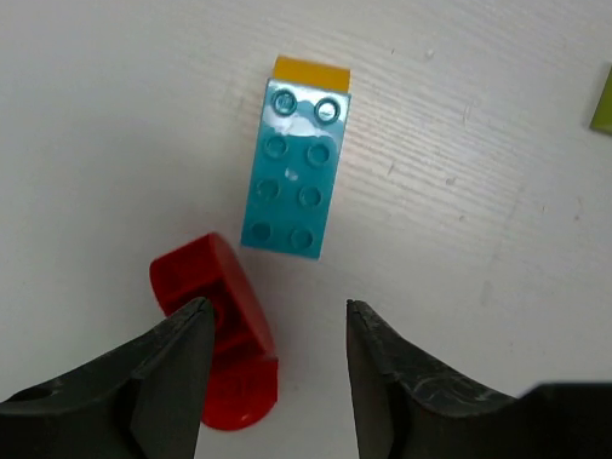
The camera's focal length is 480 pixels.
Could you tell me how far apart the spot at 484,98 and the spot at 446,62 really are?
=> ~0.025 m
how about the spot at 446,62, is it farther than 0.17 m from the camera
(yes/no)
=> yes
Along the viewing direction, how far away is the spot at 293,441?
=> ~0.257 m
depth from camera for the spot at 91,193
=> ~0.238 m
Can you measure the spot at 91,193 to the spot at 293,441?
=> ~0.171 m
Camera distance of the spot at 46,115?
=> ~0.233 m
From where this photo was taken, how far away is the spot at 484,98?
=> ~0.235 m
